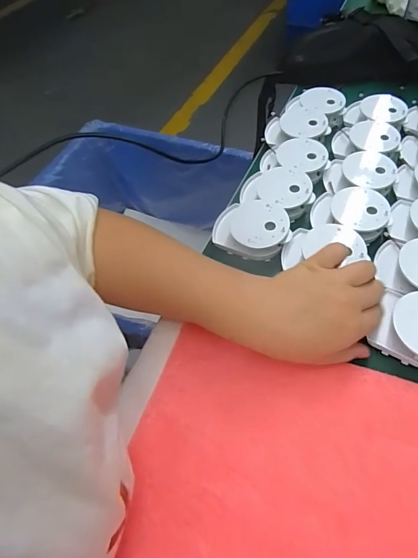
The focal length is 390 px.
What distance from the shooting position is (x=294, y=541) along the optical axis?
0.281 m

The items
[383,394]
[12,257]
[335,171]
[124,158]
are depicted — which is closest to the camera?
[12,257]

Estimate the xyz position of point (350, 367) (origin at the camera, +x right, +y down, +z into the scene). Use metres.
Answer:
(0.125, 0.073, 0.334)

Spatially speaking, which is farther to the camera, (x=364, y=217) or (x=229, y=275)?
(x=364, y=217)

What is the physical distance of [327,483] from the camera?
292 mm

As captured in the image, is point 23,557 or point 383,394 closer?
point 23,557

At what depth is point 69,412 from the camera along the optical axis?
223 millimetres

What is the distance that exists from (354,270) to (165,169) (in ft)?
2.134

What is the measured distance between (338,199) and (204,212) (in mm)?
498

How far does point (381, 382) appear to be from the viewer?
324 mm

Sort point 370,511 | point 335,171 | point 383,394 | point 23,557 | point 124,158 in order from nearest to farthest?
1. point 23,557
2. point 370,511
3. point 383,394
4. point 335,171
5. point 124,158

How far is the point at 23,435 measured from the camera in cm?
20.5

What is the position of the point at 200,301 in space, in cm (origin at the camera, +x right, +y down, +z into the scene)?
(-0.4, 1.5, 32.3)

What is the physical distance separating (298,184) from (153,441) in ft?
0.947

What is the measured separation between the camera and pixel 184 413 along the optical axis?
34.1 cm

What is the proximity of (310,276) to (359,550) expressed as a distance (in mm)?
184

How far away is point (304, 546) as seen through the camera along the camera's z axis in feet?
0.911

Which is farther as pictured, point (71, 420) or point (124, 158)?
point (124, 158)

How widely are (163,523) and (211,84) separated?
5.879 ft

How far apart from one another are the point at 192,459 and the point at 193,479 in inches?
0.52

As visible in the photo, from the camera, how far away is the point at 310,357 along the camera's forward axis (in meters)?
0.306

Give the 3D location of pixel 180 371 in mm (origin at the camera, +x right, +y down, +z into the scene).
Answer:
(-21, 77, 358)

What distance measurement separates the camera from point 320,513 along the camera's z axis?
284 millimetres
